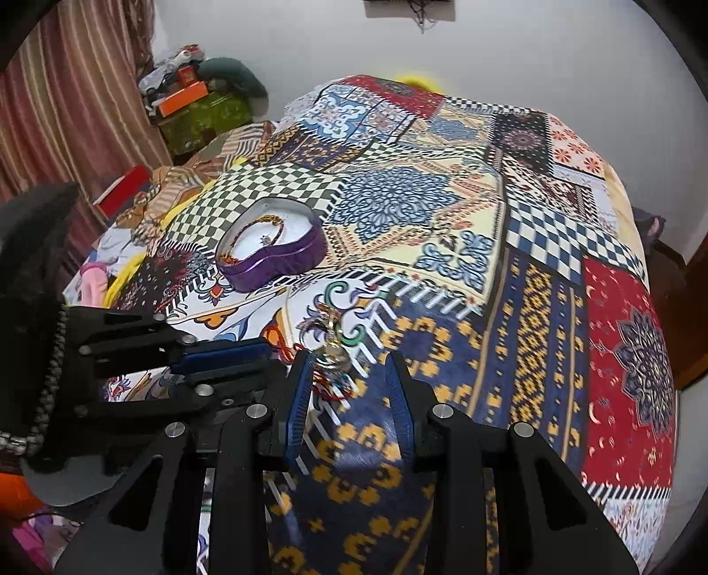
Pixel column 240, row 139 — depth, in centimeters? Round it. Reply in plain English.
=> The depth of pixel column 240, row 139 is 89 centimeters.
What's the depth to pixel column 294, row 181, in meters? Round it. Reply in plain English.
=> Pixel column 294, row 181 sits 0.33 meters from the camera.
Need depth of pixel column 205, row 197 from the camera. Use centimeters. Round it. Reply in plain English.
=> Along the camera's viewing axis, pixel column 205, row 197 is 34 centimeters out.
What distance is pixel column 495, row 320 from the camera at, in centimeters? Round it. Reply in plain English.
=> Pixel column 495, row 320 is at a depth of 16 centimeters.
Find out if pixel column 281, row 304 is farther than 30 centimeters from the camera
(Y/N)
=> N
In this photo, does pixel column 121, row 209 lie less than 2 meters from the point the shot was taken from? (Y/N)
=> Y
